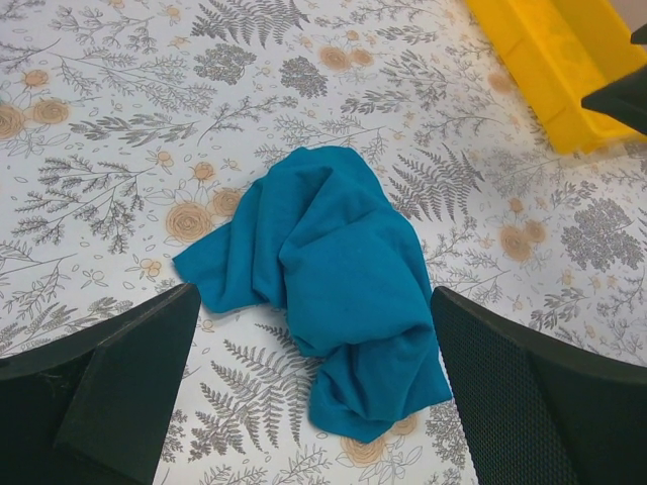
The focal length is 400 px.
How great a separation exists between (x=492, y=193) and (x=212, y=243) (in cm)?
34.5

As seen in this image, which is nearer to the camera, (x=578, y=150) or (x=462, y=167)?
(x=462, y=167)

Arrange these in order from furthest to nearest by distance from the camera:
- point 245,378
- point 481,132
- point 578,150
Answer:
point 578,150 → point 481,132 → point 245,378

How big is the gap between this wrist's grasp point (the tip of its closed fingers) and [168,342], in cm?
5.3

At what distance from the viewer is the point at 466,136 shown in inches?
20.12

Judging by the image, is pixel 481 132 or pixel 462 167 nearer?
pixel 462 167

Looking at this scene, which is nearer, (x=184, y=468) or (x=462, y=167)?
(x=184, y=468)

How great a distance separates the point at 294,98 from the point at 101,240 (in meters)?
0.254

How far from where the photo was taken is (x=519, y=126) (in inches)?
21.84

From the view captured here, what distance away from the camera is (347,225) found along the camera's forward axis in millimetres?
324

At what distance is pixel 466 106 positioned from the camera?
535mm

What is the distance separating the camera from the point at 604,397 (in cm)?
5.9

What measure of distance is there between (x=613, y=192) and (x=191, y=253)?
1.924 ft

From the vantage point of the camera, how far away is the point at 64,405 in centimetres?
7.2

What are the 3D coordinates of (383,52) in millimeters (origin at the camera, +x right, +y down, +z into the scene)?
(91, -259, 526)

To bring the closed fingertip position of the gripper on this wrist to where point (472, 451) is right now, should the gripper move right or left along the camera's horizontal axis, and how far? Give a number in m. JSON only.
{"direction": "right", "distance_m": 0.045}

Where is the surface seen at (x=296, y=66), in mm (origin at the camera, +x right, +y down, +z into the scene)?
(-22, -213, 467)

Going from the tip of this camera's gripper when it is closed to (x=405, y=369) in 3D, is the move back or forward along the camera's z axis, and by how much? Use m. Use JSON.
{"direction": "forward", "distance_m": 0.137}

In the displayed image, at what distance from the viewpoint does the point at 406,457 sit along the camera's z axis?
0.332m

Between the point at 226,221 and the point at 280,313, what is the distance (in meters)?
0.097

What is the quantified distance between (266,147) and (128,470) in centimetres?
34.9

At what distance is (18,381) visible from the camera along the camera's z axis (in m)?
0.061

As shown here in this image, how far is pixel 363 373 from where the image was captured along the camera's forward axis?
30.3cm

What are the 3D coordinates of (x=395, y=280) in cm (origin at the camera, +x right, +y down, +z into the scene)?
(6.0, 2.5, 29.6)

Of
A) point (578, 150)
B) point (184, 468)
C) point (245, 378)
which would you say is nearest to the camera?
point (184, 468)

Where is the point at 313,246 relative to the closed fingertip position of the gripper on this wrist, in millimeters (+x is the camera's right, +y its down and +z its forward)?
(0, -18, 167)

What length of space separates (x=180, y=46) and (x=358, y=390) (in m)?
0.392
